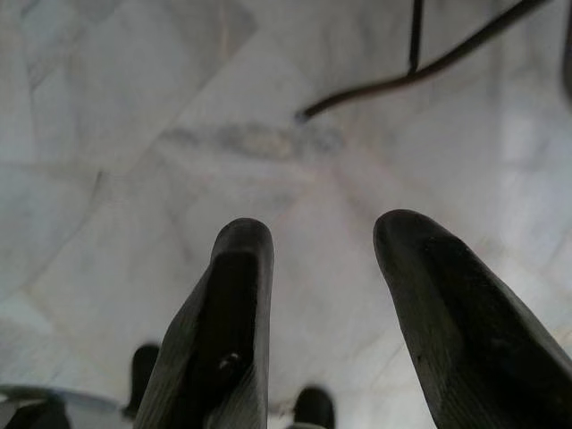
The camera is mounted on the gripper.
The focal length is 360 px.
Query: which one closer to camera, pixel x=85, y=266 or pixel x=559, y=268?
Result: Pixel x=559, y=268.
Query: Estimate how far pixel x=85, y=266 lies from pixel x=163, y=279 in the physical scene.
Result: 16.6 centimetres.
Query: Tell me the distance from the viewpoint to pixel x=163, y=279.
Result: 68.3 centimetres.
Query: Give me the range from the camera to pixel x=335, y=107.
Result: 73.4 centimetres.
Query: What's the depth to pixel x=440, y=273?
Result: 6.7 centimetres.
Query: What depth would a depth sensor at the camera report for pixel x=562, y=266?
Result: 61.2 centimetres.
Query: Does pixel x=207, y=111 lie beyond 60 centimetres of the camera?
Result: Yes.
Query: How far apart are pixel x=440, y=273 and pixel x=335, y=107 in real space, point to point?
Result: 70.7 centimetres.
